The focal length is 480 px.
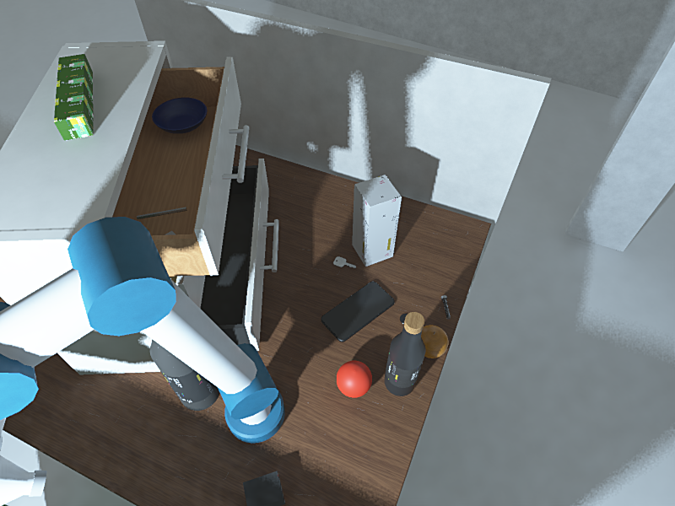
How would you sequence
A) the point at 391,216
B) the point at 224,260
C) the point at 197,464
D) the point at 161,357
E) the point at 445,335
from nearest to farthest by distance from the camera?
the point at 161,357, the point at 197,464, the point at 445,335, the point at 391,216, the point at 224,260

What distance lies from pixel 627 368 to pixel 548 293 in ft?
1.345

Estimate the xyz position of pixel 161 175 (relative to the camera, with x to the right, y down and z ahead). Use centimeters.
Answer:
(-32.2, -14.1, 87.9)

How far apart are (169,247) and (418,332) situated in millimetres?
395

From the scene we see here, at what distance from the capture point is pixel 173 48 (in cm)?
122.8

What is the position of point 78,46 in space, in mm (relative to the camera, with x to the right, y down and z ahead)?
(-494, -394, 918)

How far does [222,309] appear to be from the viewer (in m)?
1.003

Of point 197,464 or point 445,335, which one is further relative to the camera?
point 445,335

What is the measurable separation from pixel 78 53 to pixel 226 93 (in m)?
0.304

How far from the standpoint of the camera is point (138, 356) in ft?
2.904

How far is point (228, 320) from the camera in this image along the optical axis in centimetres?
98.5

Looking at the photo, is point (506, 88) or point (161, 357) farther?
point (506, 88)

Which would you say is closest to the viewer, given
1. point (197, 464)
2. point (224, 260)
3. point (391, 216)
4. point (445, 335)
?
point (197, 464)

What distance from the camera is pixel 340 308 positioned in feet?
3.341

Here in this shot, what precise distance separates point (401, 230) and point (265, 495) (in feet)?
2.137

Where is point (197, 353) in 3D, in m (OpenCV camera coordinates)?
(-0.171, 0.123, 0.586)

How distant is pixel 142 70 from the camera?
86.8cm

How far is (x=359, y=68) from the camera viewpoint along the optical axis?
1.043 meters

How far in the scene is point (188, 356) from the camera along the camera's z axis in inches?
23.05

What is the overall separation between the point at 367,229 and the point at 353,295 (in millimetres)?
148

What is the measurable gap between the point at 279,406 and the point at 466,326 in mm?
1294

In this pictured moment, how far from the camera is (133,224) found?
0.483 m

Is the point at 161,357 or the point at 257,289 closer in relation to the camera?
the point at 161,357
